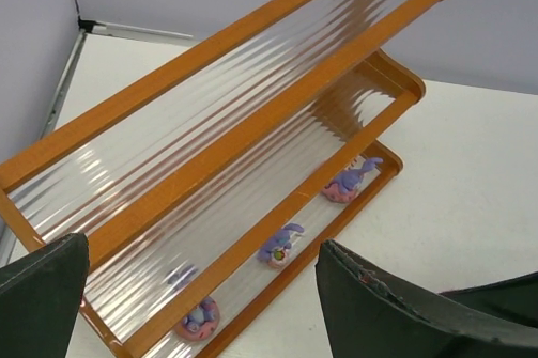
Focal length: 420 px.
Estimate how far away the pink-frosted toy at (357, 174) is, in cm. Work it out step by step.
True size ~ 8.7 cm
Endpoints: (331, 200), (374, 158)
Size in the image = sqrt((374 - 331)**2 + (200 - 158)**2) = 60 px
Distance = focal length * true size / size in the image = 420 * 8.7 / 60 = 60.9 cm
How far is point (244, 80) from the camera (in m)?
0.361
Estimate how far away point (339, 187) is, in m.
0.614
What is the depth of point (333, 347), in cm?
12.9
